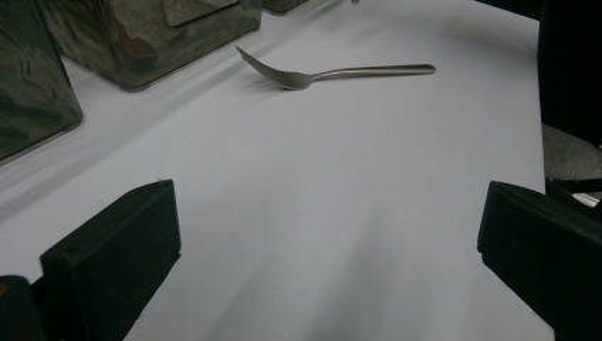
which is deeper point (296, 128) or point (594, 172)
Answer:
point (594, 172)
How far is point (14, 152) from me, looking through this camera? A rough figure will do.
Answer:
roughly 15 cm
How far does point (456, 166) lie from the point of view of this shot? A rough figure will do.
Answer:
roughly 20 cm
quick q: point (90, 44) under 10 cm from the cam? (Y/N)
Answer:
N
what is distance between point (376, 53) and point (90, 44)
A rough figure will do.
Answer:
roughly 23 cm
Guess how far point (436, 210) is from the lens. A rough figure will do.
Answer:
roughly 17 cm
